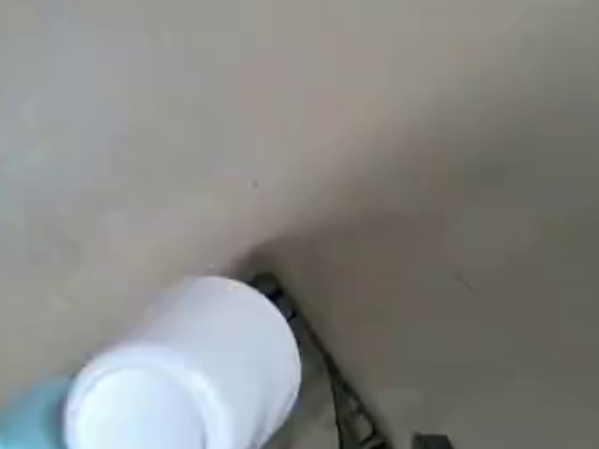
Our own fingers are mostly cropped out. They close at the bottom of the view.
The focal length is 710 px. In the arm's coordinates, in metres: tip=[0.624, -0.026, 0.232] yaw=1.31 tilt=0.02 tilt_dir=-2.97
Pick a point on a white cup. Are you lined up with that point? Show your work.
White cup: pixel (172, 407)
Spot straight below the gripper: (229, 333)
Offset right in the image ≈ -0.016 m
Offset up in the image ≈ -0.016 m
Image right, in the arm's axes = (cos(yaw), sin(yaw)) = (cos(1.31), sin(1.31)) = (0.258, 0.966)
Image up, in the arm's axes = (-sin(yaw), cos(yaw)) = (-0.966, 0.258)
Move = offset right × image right + offset up × image up = -0.016 × (0.258, 0.966) + (-0.016) × (-0.966, 0.258) = (0.011, -0.020) m
New position = tip + move = (0.624, -0.026) + (0.011, -0.020) = (0.635, -0.046) m
Length of the move = √(0.011² + (-0.020)²) = 0.023 m
Lined up (within 0.02 m)? 0.023 ≥ 0.02, so no
